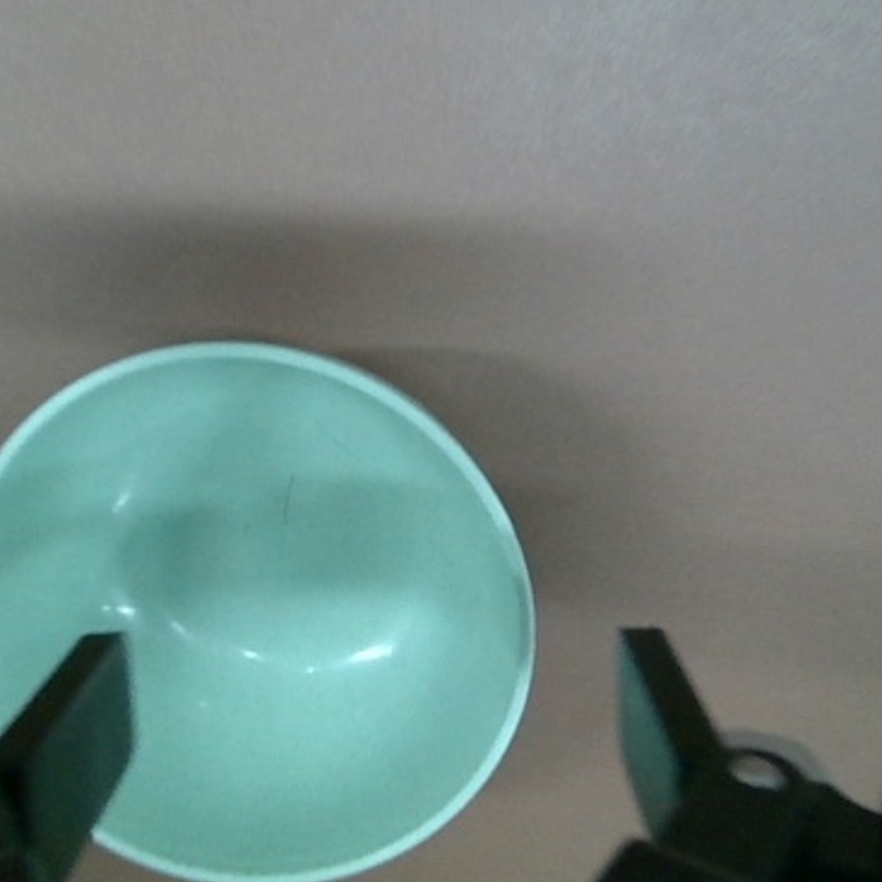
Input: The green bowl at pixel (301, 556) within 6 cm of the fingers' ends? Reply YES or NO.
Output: NO
